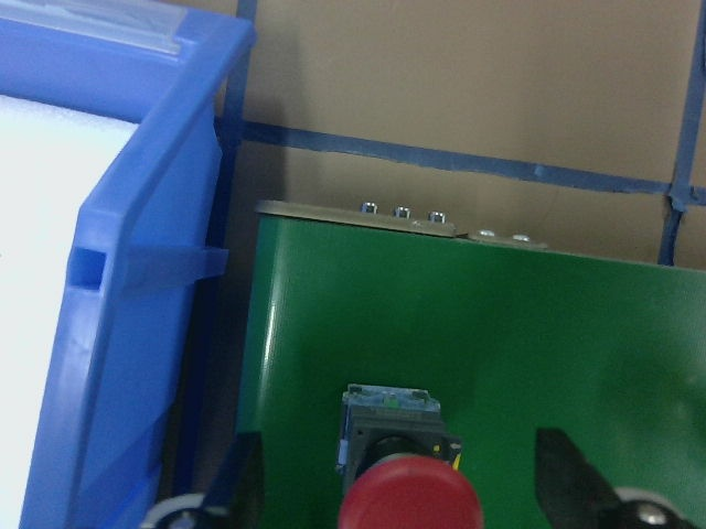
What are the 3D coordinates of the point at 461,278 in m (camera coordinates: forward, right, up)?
(0.203, 0.041, -0.006)

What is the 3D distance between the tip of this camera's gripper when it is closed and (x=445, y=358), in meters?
0.053

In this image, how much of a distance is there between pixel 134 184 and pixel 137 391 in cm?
8.7

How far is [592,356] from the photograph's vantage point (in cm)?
20.5

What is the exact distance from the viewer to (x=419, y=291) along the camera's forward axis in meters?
0.203

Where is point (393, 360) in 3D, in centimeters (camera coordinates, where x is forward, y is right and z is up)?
(20.3, 1.4, -3.9)

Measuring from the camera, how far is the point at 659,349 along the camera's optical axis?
20.6 cm

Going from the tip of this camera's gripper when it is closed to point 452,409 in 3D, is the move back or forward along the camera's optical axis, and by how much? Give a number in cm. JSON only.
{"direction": "forward", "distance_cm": 4.3}

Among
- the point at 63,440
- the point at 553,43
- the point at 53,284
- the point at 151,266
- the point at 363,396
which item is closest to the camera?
the point at 63,440

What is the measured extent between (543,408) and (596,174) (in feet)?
0.427

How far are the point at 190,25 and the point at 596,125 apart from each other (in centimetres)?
20.2

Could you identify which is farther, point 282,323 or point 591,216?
point 591,216

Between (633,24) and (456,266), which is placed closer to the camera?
(456,266)

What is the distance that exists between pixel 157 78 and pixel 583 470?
21.2 centimetres

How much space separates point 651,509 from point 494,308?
0.349 feet

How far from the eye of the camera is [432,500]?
5.45 inches

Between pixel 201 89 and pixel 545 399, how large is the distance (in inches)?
6.93

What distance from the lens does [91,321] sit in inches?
5.33

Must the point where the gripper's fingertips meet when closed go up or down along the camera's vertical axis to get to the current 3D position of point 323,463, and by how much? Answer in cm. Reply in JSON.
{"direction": "down", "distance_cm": 2.1}

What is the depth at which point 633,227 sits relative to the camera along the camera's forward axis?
0.266 meters

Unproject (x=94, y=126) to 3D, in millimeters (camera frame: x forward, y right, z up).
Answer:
(236, -122, 64)

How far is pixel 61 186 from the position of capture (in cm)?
23.3

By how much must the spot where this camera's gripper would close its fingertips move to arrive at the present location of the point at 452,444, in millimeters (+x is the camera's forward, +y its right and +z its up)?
(23, 22, -7)

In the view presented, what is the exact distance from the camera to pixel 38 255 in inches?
9.04

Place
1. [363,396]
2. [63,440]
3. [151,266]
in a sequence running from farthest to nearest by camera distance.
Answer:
[363,396] → [151,266] → [63,440]

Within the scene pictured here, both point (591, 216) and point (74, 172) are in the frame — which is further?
point (591, 216)

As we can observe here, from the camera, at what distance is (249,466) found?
132 mm
